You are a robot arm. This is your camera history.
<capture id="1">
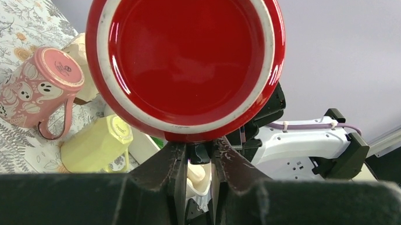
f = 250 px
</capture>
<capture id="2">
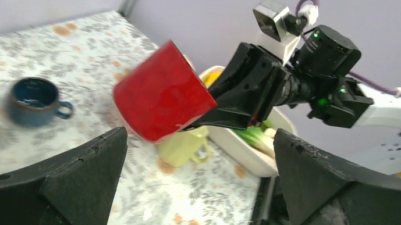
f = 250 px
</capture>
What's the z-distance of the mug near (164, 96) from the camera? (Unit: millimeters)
I'd say 242 millimetres.
